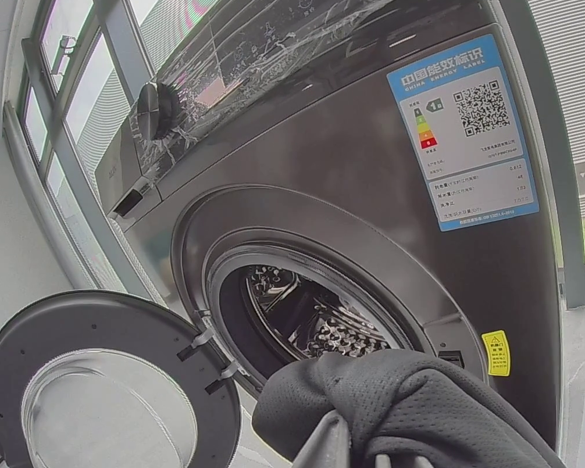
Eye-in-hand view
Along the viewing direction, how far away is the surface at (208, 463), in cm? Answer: 46.8 centimetres
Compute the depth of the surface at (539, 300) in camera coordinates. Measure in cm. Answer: 16.5 centimetres
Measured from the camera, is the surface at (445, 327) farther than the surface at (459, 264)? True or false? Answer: True
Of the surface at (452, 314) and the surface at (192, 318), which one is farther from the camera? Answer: The surface at (192, 318)
